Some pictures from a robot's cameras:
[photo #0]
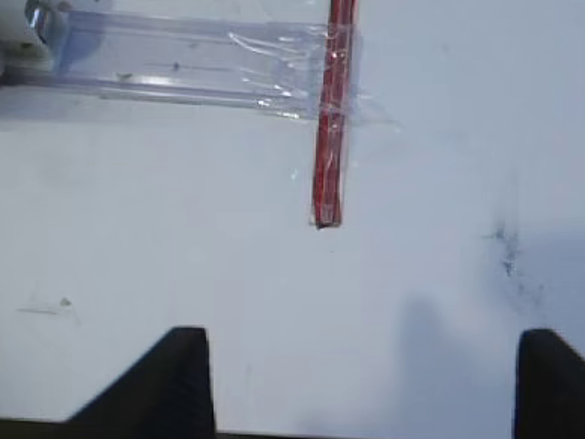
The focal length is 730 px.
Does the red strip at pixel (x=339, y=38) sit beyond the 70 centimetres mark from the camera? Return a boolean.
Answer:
false
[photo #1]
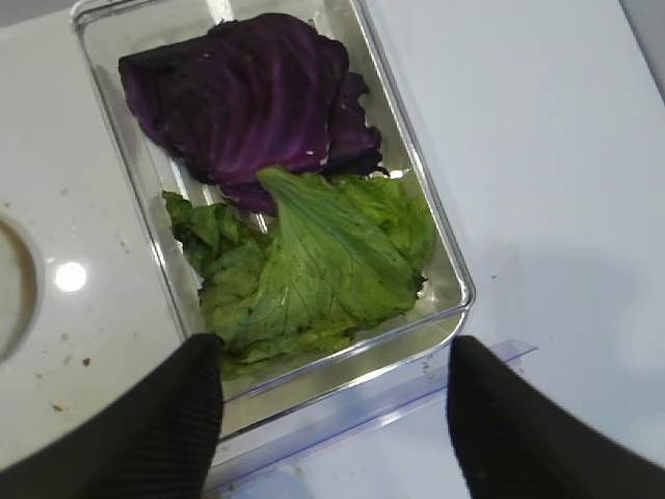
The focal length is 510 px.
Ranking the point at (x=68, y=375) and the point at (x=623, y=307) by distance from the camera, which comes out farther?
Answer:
the point at (x=623, y=307)
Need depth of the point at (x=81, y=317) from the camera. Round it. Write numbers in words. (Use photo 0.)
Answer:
twenty-eight centimetres
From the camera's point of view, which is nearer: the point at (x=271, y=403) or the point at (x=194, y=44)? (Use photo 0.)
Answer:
the point at (x=271, y=403)
